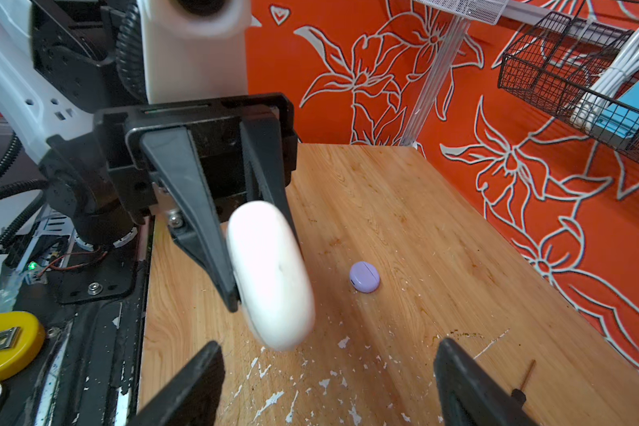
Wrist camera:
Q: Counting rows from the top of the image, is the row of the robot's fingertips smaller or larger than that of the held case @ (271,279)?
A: larger
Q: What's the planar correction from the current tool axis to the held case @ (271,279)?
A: 1.8 cm to the left and 2.4 cm up
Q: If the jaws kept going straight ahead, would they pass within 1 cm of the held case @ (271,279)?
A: no
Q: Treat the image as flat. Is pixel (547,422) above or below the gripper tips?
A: below
